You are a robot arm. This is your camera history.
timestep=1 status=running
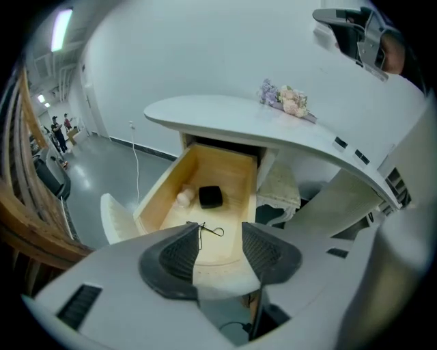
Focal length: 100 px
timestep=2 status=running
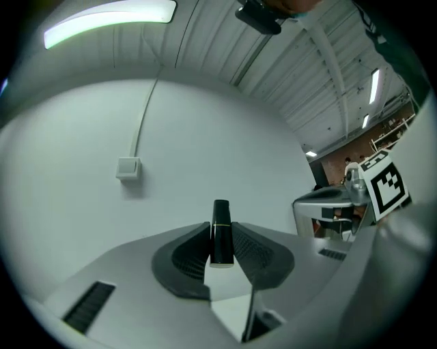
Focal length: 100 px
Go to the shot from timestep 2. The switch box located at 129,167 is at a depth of 12.1 in.
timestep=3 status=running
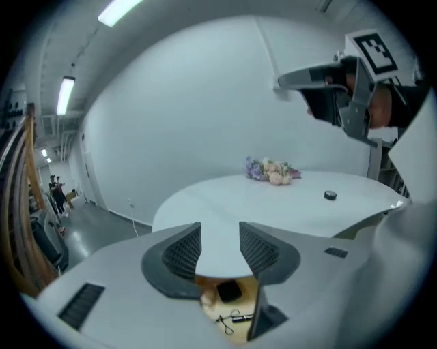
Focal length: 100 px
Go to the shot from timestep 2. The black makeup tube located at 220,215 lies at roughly 4.7 in from the camera.
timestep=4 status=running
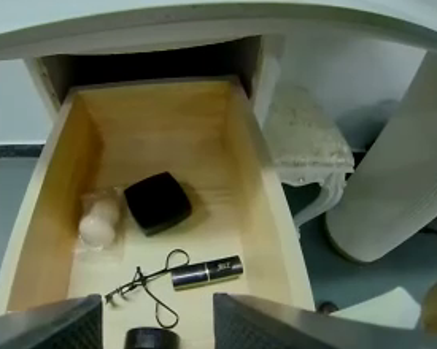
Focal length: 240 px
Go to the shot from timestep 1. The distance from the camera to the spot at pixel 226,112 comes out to 7.6 in.
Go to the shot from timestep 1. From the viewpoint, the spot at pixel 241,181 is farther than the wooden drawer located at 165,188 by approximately 5.1 in.
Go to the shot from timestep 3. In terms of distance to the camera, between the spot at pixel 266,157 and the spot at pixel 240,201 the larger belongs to the spot at pixel 266,157.
